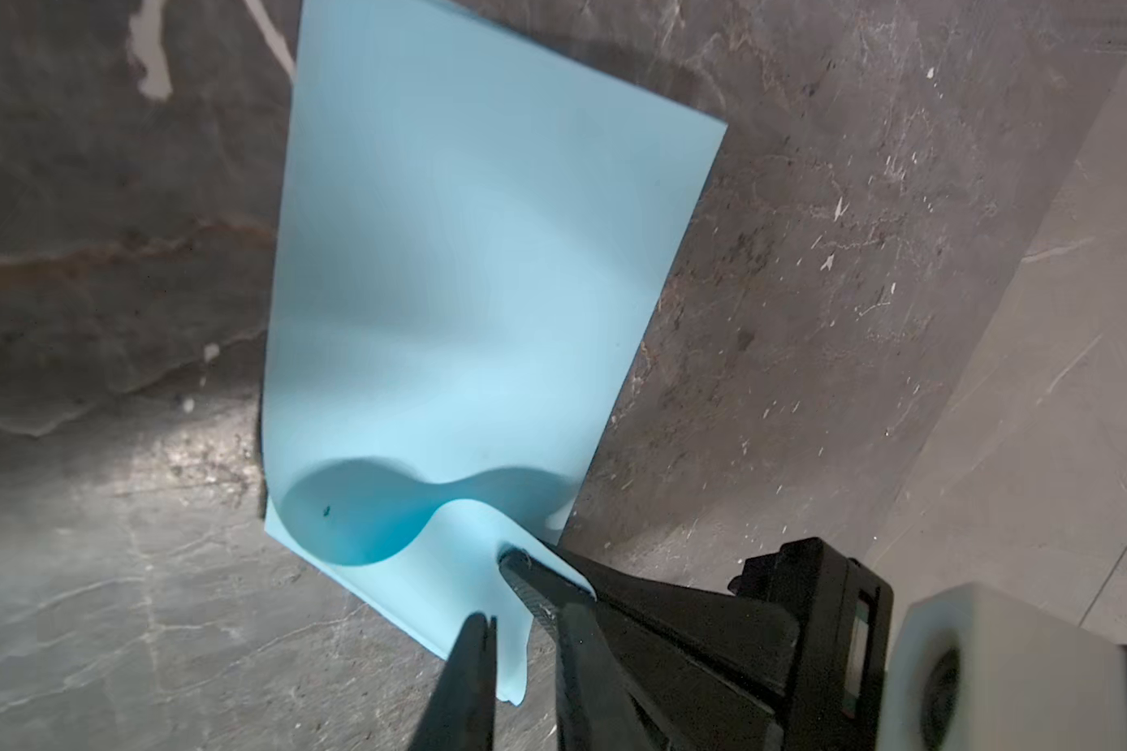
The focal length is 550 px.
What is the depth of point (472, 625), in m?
0.09
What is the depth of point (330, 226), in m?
0.10
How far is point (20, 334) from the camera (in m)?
0.08
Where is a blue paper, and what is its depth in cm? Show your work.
Location: (494, 183)
Edge pixels: (353, 591), (519, 35)
Apparent span = √((519 − 353)² + (591 − 35)²) = 580 px
Physical span ≈ 12.3 cm
Distance from the camera = focal length × physical span ÷ apparent span = 550 × 12.3 ÷ 580 = 11.7 cm
